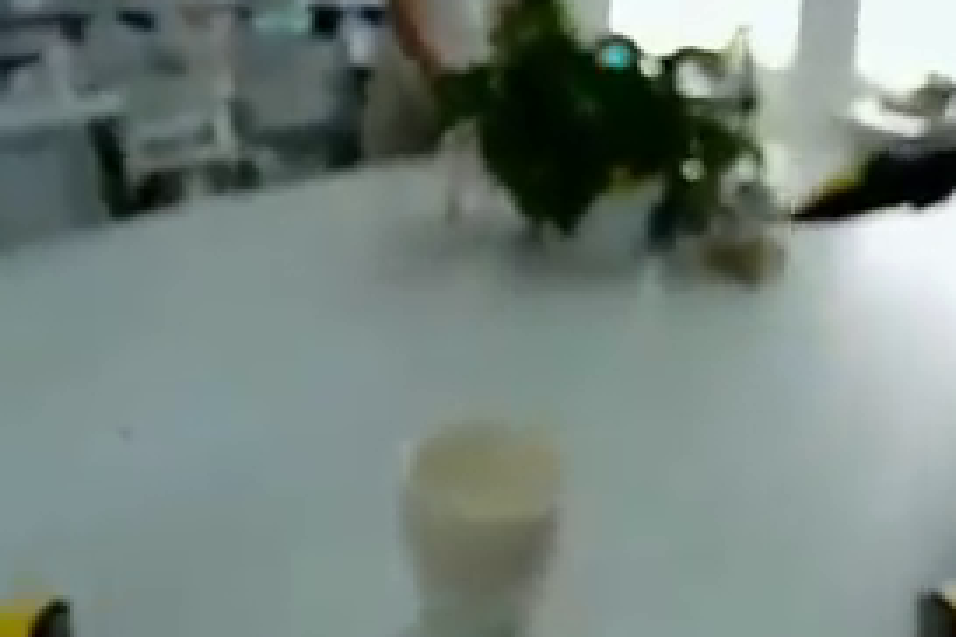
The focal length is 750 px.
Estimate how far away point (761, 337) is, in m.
0.706
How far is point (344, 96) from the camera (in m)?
2.957
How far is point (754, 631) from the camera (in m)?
0.348
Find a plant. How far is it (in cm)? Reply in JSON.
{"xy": [576, 113], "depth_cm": 77.3}
